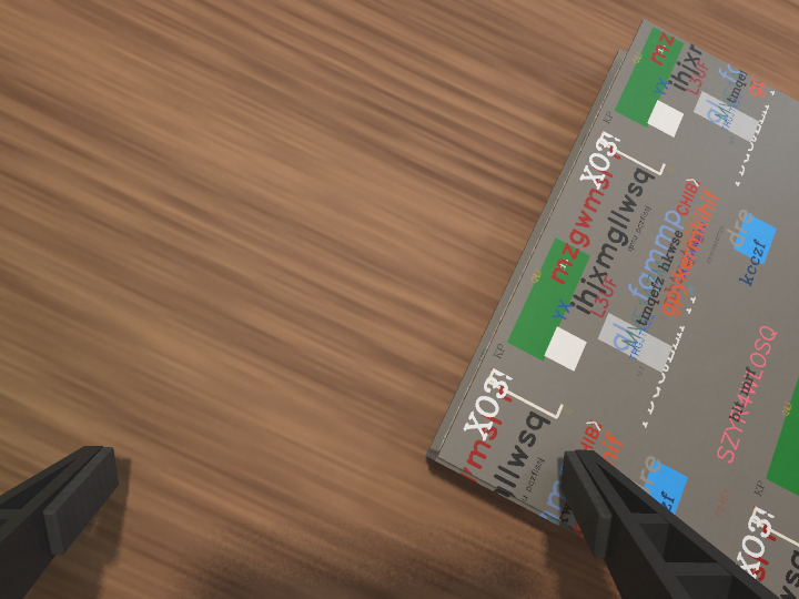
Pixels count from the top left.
Operator: I'm trying to aim at the spot at pixel (425,359) — tell me the sideways and up/down shift. Give it in cm.
Robot: 1.9 centimeters right and 1.4 centimeters up
Operator: I'm trying to aim at the spot at pixel (685,84) — tell me the sideways and up/down shift. Give it in cm.
Robot: 8.5 centimeters right and 7.8 centimeters up
Operator: I'm trying to aim at the spot at pixel (60,127) — tell me the sideways and up/down shift. Give it in cm.
Robot: 6.9 centimeters left and 6.8 centimeters up
Operator: Along the line the hand is pointing, how far ahead of the fingertips does the spot at pixel (425,359) lie in cm?
Robot: 2.3 centimeters
